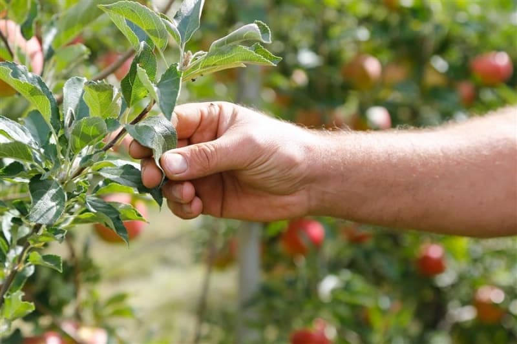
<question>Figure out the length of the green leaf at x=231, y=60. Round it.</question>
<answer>8 cm.</answer>
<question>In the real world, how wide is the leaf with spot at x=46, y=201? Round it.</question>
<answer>3 cm.</answer>
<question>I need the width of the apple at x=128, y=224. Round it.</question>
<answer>8 cm.</answer>
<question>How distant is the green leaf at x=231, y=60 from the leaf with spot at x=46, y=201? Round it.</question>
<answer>18 cm.</answer>
